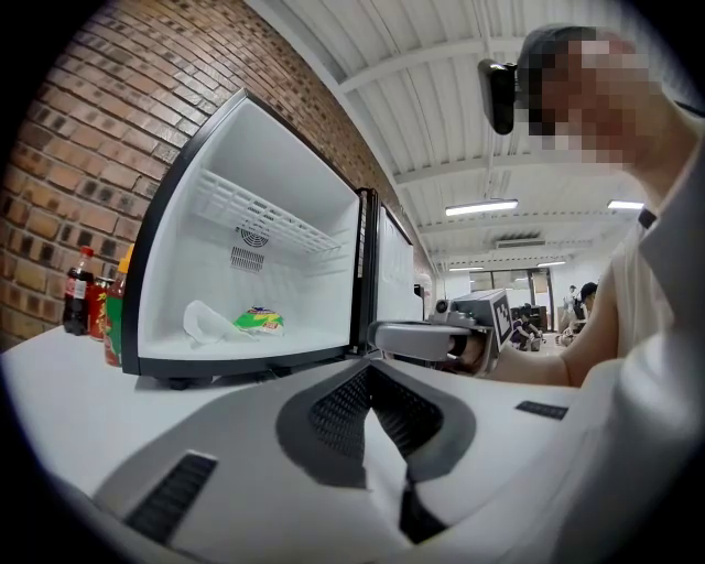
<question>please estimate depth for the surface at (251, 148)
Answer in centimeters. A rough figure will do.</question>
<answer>27</answer>
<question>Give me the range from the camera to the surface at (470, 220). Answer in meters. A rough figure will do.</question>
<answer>2.84</answer>
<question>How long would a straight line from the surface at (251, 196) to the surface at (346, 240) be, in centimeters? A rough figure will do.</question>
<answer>26</answer>
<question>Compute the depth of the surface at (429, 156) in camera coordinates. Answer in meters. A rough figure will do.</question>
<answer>1.80</answer>
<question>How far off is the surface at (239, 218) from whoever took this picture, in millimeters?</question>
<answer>316</answer>
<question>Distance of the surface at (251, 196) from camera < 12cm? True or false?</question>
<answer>False</answer>
